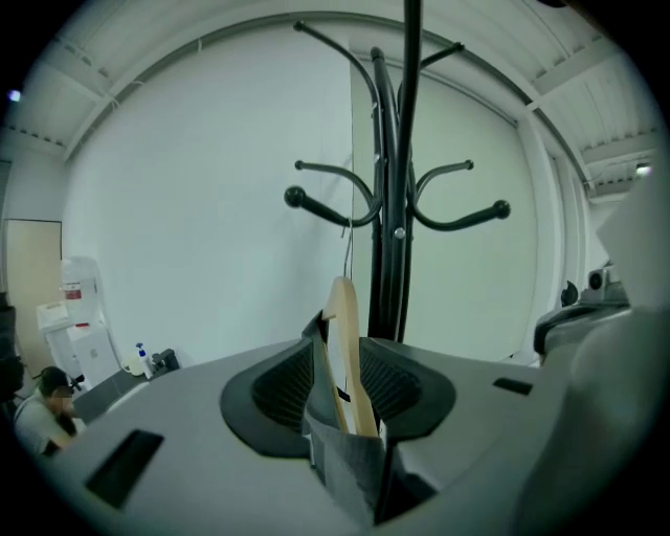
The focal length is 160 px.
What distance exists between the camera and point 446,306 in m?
0.661

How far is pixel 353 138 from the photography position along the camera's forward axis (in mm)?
598

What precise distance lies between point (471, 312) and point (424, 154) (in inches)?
32.21

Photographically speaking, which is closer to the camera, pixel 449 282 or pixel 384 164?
pixel 384 164

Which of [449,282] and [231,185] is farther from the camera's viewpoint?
[449,282]

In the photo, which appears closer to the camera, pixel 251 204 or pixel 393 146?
pixel 393 146

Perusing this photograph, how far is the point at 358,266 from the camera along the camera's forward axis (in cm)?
65.1

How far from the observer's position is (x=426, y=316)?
0.661 meters

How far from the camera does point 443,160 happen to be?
2.014ft

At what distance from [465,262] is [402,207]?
0.714 meters

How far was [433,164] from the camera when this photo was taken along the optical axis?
61.1 cm

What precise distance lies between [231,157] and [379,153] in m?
0.448

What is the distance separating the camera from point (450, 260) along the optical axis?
0.647m

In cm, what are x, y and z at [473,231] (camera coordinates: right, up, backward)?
(66.9, 16.7, -61.6)

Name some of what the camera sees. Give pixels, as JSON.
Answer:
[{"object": "dark grey garment", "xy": [350, 461]}, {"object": "wooden hanger", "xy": [345, 345]}]

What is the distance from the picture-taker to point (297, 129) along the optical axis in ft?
1.391

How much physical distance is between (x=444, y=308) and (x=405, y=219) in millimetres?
703

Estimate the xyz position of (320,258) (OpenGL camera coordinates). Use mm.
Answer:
(-47, 26, -498)
